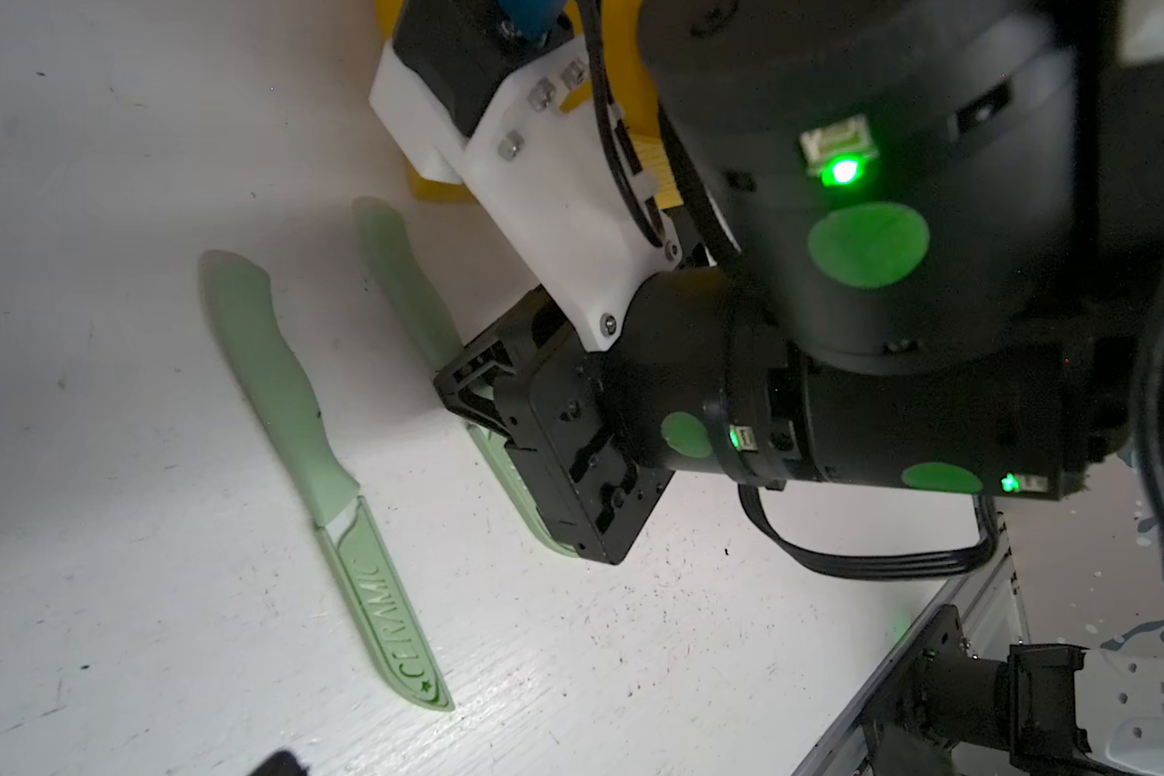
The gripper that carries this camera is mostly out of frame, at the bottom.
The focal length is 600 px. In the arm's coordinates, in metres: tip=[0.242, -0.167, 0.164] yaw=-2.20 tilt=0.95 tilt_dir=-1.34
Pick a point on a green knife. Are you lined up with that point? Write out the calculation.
Green knife: pixel (234, 282)
Going straight down, the gripper lands at: (298, 659)
Error right in the image ≈ -0.032 m
Error up in the image ≈ 0.119 m
Image right, in the arm's axes = (cos(yaw), sin(yaw)) = (cos(-2.20), sin(-2.20)) = (-0.589, -0.808)
Image up, in the arm's axes = (-sin(yaw), cos(yaw)) = (0.808, -0.589)
Move = error right · image right + error up · image up = -0.032 · (-0.589, -0.808) + 0.119 · (0.808, -0.589) = (0.115, -0.044) m
Target = tip + move = (0.242, -0.167) + (0.115, -0.044) = (0.357, -0.211) m
Length of the move = √(0.115² + (-0.044)²) = 0.123 m
Lined up (within 0.02 m)? 0.123 ≥ 0.02, so no
